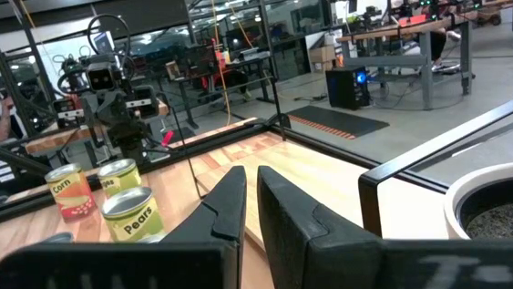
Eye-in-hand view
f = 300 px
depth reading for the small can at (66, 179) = 55.6 centimetres
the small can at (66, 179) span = 10.6 centimetres
